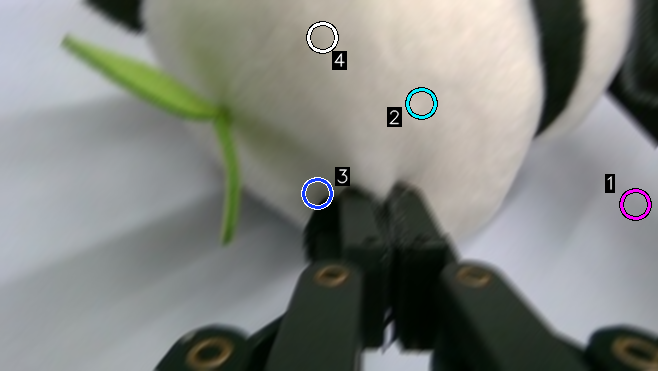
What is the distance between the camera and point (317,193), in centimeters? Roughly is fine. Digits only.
11
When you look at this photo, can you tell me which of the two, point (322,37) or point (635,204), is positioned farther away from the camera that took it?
point (635,204)
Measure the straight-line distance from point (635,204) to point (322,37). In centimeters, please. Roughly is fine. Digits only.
37
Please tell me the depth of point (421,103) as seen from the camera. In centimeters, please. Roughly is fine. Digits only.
11
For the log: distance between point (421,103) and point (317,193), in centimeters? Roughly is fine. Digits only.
4
